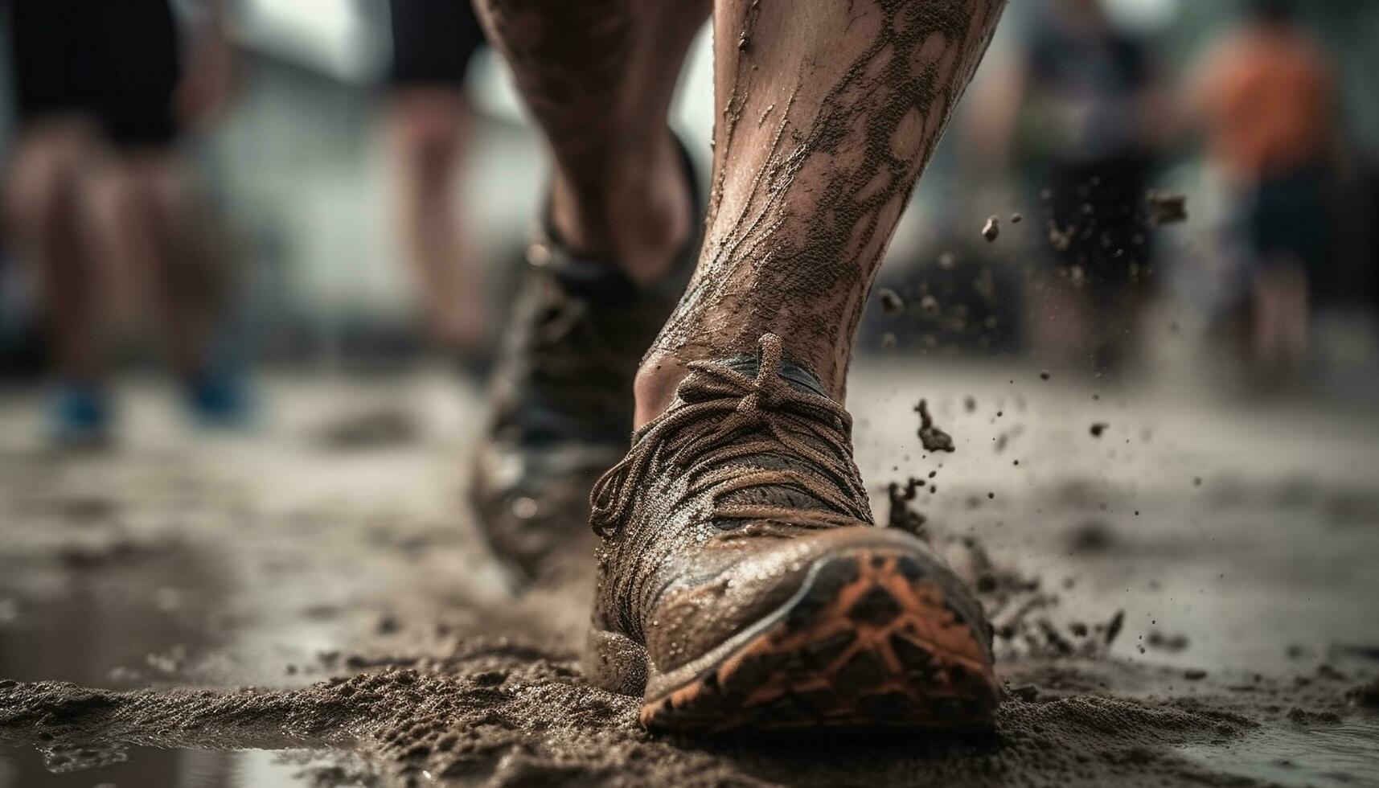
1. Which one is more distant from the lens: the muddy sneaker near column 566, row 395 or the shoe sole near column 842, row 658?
The muddy sneaker
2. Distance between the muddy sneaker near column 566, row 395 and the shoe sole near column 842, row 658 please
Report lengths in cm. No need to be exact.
About 42 cm
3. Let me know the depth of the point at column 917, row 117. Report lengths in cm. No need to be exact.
About 63 cm
